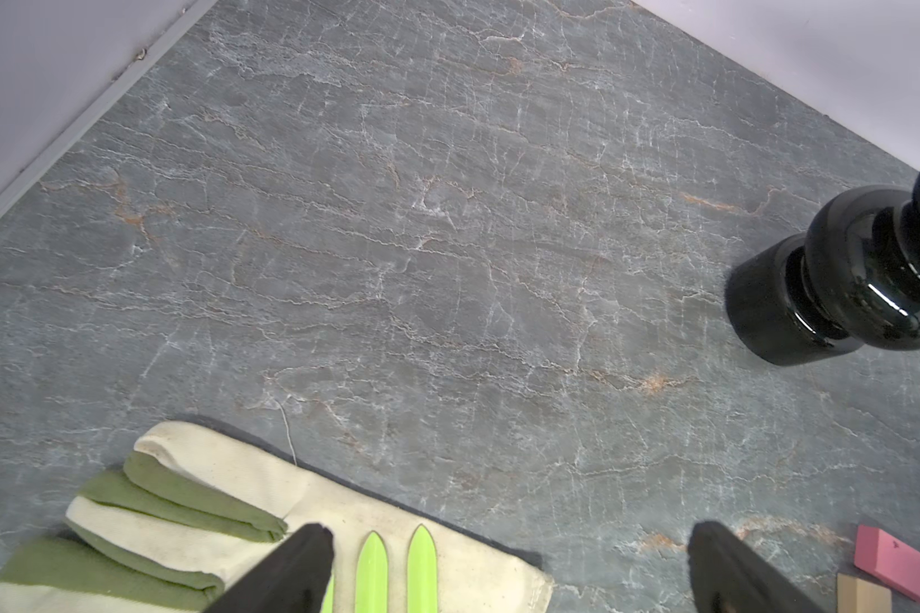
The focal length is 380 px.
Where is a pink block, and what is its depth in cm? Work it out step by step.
Position in the image: (895, 562)
Opposite edges: (890, 586), (912, 547)
Size in the image = sqrt((912 - 890)^2 + (586 - 547)^2) = 45 px
Actual size: about 3.2 cm
Depth = focal length * actual size / size in the image = 380 * 3.2 / 45 = 27.0 cm
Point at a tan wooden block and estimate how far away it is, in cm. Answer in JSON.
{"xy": [864, 602], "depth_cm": 25.2}
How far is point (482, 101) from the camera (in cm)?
31.5
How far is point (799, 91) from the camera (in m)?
0.416
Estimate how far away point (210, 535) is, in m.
0.190
